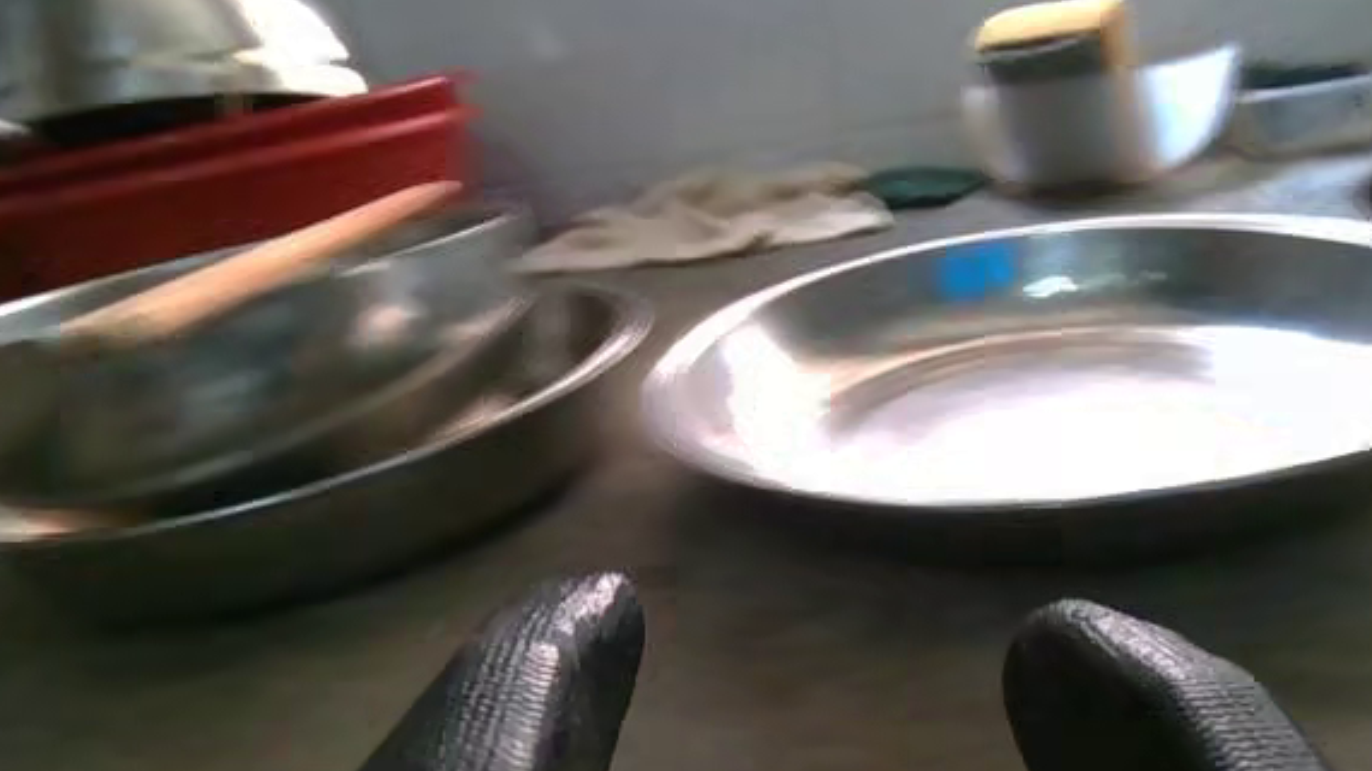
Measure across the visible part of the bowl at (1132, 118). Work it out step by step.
Real size ≈ 13.0 cm
Edge pixels: (967, 134), (1229, 110)
Size in the image = √((1229 - 967)² + (134 - 110)²) = 263 px
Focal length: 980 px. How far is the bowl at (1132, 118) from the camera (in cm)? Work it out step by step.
Distance = focal length · real size / size in the image = 980 · 13.0 / 263 = 48.4 cm
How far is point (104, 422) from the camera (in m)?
0.196
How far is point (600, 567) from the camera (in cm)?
21.5
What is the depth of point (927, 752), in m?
0.144
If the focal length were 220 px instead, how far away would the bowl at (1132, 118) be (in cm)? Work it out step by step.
Distance = focal length · real size / size in the image = 220 · 13.0 / 263 = 10.9 cm
